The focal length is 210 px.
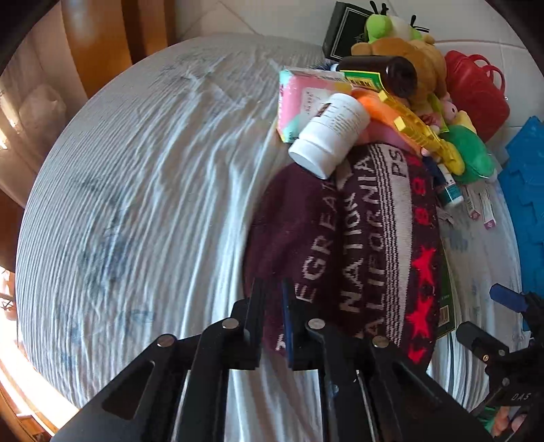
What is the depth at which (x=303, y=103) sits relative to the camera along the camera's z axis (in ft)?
0.58

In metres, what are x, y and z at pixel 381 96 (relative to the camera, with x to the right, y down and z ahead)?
(0.105, -0.128, 0.149)

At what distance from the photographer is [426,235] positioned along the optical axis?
0.410ft

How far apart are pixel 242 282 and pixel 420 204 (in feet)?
0.52

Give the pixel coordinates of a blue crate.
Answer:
[526,203]

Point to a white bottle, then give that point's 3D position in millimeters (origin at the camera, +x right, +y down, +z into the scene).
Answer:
[329, 135], at (47, -76, 153)

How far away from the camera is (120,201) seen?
0.574 ft

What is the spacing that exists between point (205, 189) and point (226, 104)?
14.4 centimetres

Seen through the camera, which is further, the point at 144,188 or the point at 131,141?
the point at 131,141

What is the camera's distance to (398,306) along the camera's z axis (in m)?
0.12

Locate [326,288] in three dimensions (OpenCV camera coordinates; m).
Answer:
(0.036, 0.039, 0.132)

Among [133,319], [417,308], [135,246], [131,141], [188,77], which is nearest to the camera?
[417,308]

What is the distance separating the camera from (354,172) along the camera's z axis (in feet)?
0.55

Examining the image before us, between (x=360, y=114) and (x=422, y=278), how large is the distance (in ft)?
0.47

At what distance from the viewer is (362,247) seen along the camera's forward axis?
0.466 ft

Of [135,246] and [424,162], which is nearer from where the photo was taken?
[135,246]

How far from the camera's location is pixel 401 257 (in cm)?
12.6

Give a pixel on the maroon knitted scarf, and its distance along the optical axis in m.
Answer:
(357, 238), 0.146 m

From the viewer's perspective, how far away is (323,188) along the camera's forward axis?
0.541 ft

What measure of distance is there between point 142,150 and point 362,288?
26.5 centimetres
